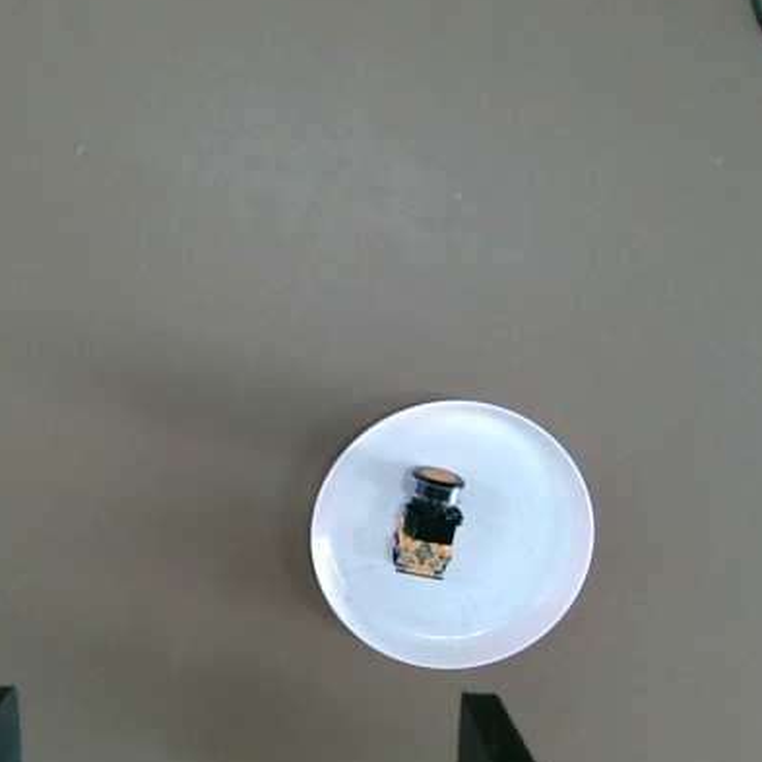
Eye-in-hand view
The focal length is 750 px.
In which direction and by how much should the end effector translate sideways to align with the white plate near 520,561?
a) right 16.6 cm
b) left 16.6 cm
a
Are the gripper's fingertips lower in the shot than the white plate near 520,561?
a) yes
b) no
a
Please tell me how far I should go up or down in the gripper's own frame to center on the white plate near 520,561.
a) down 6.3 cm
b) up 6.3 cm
a
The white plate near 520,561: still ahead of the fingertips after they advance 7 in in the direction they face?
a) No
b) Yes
b
